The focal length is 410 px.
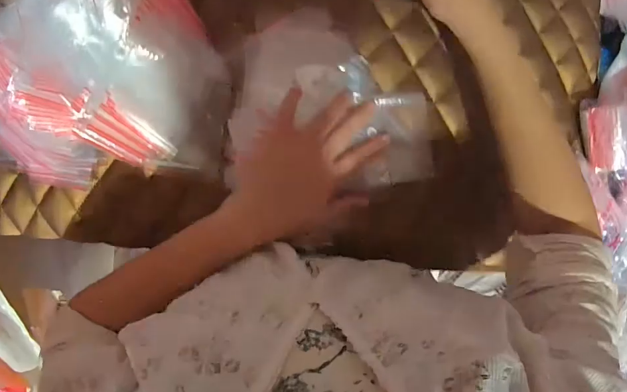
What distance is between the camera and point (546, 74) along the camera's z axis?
0.393 meters

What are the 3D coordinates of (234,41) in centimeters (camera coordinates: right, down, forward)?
(-7.3, -14.2, 35.2)

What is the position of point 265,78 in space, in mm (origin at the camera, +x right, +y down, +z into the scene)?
(-44, -105, 354)

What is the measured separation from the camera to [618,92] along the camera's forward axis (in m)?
0.376

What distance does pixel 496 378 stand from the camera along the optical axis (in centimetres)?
19.3

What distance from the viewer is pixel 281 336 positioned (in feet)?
0.774

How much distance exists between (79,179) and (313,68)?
0.831 ft

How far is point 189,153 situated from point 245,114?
0.064 metres

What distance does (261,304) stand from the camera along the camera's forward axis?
0.850 ft

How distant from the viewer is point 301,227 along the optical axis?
1.168 ft

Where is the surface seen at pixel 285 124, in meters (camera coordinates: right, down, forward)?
(-0.025, -0.063, 0.356)

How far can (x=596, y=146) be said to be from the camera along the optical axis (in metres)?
0.383

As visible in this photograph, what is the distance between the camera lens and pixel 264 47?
13.97 inches

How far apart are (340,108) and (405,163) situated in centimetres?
8.2

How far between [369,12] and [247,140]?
0.171m

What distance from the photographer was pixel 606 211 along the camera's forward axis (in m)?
0.375
